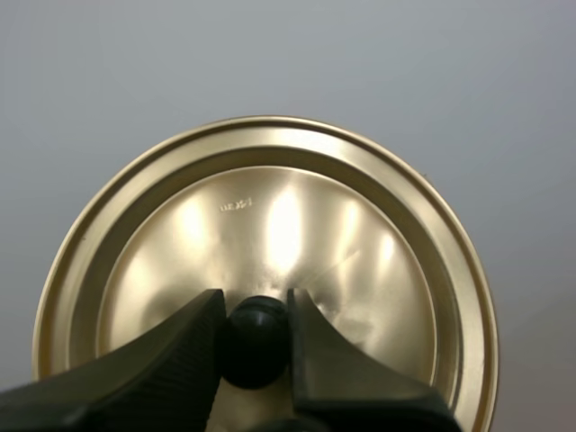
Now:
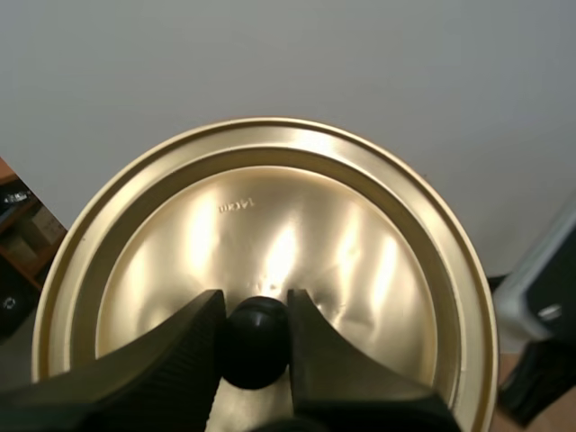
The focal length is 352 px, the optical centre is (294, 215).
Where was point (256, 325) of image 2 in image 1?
moved
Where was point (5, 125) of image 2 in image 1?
out of view
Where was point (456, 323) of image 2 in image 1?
moved
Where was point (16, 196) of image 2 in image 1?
out of view
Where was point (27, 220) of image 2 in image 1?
out of view
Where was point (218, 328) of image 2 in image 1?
on the gripper
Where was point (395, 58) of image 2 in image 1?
hidden
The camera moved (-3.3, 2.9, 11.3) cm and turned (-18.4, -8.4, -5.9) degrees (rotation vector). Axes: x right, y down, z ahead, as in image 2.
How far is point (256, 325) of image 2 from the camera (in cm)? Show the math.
In image 1: it moved, so can't triangulate
Depth by eye ≈ 11.5 cm
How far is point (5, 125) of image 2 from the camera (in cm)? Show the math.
In image 1: out of view, so can't triangulate
Depth by eye ≈ 38.3 cm
